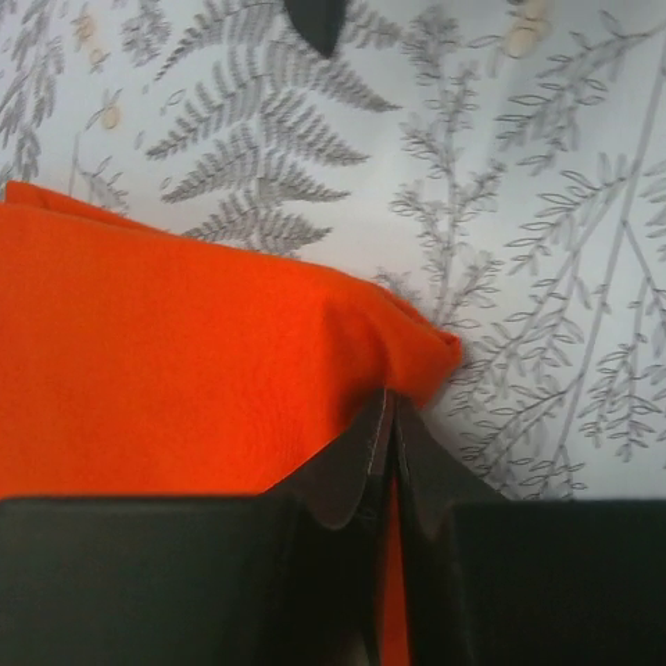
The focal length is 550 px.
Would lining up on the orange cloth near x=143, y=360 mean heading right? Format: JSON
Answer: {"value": false}
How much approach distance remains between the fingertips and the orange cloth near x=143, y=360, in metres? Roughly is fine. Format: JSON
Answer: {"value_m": 0.02}
